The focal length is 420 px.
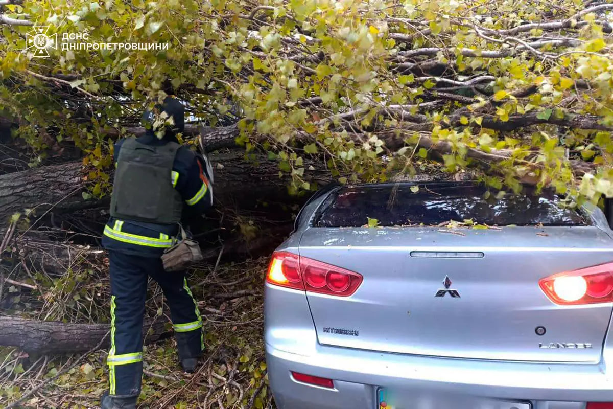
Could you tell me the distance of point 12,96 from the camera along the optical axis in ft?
11.1

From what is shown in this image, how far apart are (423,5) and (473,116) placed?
0.73m

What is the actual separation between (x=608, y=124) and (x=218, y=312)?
3301mm

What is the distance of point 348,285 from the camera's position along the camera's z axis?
6.37ft

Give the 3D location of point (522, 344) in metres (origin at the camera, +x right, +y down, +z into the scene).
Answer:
(0.90, 0.59, 1.74)

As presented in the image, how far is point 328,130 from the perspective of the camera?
8.95 ft

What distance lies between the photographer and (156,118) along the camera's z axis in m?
2.74

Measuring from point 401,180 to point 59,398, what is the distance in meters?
2.86

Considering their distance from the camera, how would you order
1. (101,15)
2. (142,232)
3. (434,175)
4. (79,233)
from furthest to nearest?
(79,233), (434,175), (142,232), (101,15)

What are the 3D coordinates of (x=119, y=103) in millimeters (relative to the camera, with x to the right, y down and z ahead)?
(-1672, -908, 3742)

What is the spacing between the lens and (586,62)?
1.90m

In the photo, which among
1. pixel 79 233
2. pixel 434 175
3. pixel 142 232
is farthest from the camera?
pixel 79 233

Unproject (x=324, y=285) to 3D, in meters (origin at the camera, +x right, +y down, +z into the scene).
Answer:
(0.08, 0.38, 1.98)

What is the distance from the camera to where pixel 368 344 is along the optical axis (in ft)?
6.22

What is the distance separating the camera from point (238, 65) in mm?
2527

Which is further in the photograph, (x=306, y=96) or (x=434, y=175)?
(x=434, y=175)

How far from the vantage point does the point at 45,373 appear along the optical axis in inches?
124

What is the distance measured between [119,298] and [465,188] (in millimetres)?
2385

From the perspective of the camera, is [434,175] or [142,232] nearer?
[142,232]

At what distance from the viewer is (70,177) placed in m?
4.01

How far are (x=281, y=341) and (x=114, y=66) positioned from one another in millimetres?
2046

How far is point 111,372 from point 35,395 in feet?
2.54
